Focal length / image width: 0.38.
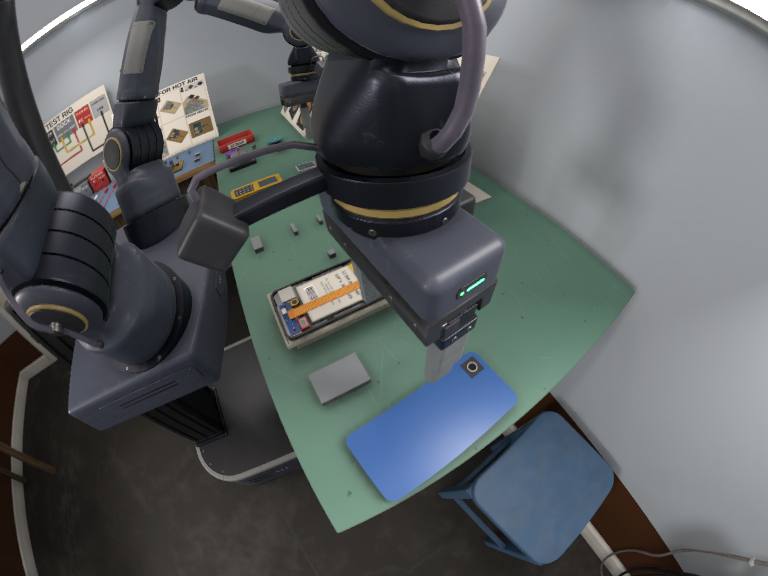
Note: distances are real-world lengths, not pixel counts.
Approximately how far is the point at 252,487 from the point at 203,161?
44.92 inches

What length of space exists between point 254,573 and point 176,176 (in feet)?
4.46

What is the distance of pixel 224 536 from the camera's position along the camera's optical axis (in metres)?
0.68

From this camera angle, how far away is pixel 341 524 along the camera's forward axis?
0.20 m

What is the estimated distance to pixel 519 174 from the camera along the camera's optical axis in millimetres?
516

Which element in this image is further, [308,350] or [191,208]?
[308,350]

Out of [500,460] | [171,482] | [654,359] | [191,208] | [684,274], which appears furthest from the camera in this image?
[171,482]

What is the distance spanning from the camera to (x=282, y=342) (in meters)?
0.32

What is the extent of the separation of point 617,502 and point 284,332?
0.98m

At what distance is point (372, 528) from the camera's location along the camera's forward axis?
29.73 inches

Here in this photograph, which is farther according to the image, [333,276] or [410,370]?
[333,276]

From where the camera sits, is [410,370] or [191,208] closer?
[191,208]

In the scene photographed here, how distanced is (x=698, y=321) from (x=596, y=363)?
263 millimetres

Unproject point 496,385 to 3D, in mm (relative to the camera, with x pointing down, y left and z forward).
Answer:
(100, -115, 272)

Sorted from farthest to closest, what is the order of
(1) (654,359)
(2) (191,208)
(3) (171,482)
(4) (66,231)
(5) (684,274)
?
(3) (171,482) → (1) (654,359) → (5) (684,274) → (4) (66,231) → (2) (191,208)

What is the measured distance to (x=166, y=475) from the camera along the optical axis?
803mm

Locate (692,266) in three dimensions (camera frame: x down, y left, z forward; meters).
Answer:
(-0.032, -0.458, 0.258)

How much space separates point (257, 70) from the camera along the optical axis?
0.97 meters

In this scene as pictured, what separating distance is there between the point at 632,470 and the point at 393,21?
0.89m

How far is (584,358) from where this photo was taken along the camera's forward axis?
1.737 ft

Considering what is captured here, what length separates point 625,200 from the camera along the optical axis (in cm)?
33.5

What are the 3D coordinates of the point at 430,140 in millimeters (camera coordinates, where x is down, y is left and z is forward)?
(-48, -15, 85)

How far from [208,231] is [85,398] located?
413 mm
